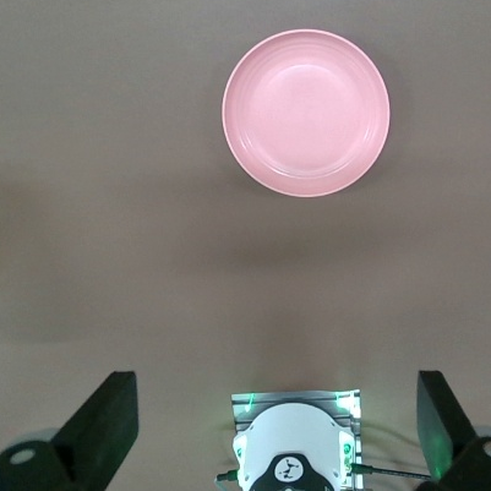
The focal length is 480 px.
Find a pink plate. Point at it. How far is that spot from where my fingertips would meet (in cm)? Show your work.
Where the fingertips would meet: pixel (278, 381), depth ≈ 16.4 cm
Pink plate: pixel (305, 113), depth ≈ 58.2 cm
Forward = object depth - fingertip depth = 58.2 - 16.4 = 41.8 cm
Right of the fingertips ≈ 0.6 cm
Down from the fingertips ≈ -17.1 cm
Distance = √(forward² + right² + down²) = √(41.8² + 0.6² + (-17.1)²) = 45.2 cm
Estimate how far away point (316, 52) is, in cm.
55.7
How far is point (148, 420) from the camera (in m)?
0.727
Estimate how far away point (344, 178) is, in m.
0.592
